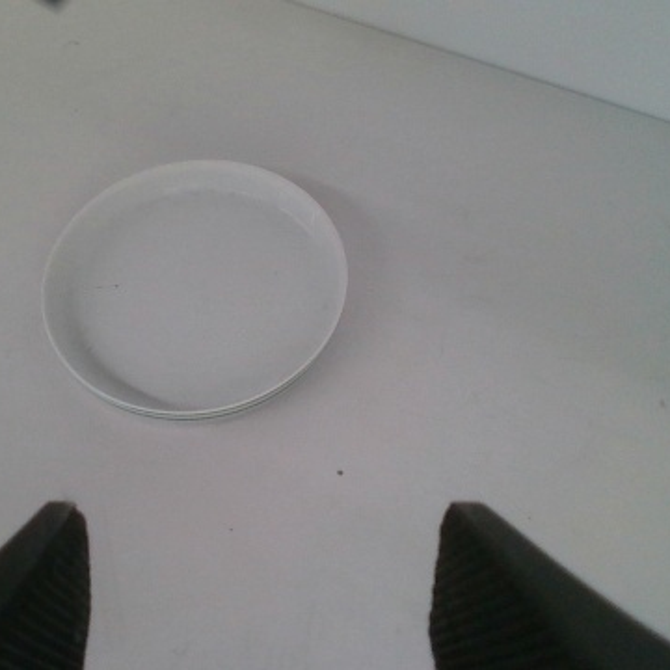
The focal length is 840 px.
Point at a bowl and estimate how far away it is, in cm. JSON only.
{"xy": [194, 285], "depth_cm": 53.3}
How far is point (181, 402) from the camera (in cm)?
49.3
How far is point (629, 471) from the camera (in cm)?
45.5
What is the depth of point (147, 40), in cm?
64.2
